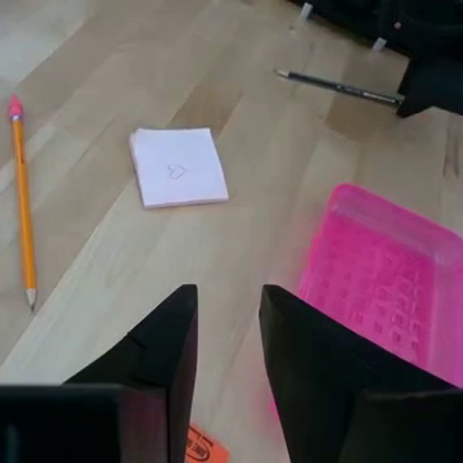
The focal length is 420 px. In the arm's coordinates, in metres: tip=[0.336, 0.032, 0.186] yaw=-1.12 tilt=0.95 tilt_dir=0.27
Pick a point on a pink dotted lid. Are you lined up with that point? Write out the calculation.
Pink dotted lid: pixel (380, 302)
Going straight down, the gripper lands at: (135, 426)
Gap right in the picture ≈ 0.198 m
Gap up in the picture ≈ 0.102 m
Picture right, in the arm's axes = (cos(yaw), sin(yaw)) = (cos(-1.12), sin(-1.12)) = (0.436, -0.900)
Picture up, in the arm's axes = (-sin(yaw), cos(yaw)) = (0.900, 0.436)
Move = gap right · picture right + gap up · picture up = 0.198 · (0.436, -0.900) + 0.102 · (0.900, 0.436) = (0.178, -0.134) m
New position = tip + move = (0.336, 0.032) + (0.178, -0.134) = (0.514, -0.102) m
Distance to move = √(0.178² + (-0.134)²) = 0.223 m
Lined up (within 0.02 m)? 0.223 ≥ 0.02, so no
